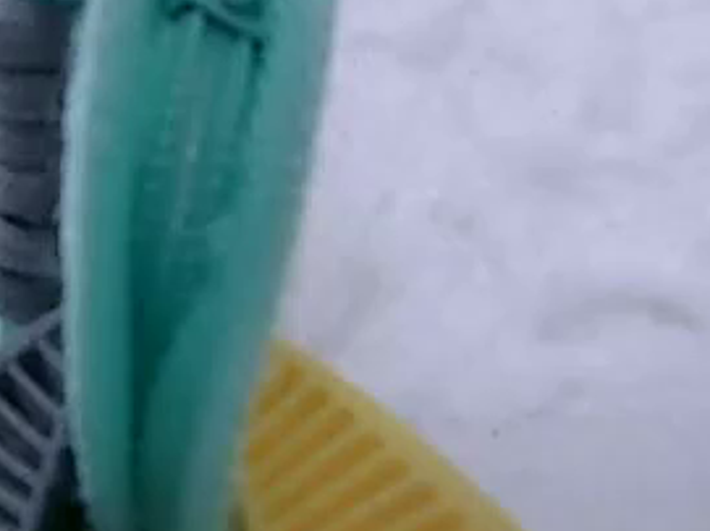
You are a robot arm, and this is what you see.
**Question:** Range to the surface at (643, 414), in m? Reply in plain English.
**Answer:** Close to 0.203m.

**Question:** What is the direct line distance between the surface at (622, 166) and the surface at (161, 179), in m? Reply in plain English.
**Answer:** About 0.132m apart.

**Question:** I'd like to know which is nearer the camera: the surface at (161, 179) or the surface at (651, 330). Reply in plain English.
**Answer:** It's the surface at (161, 179).

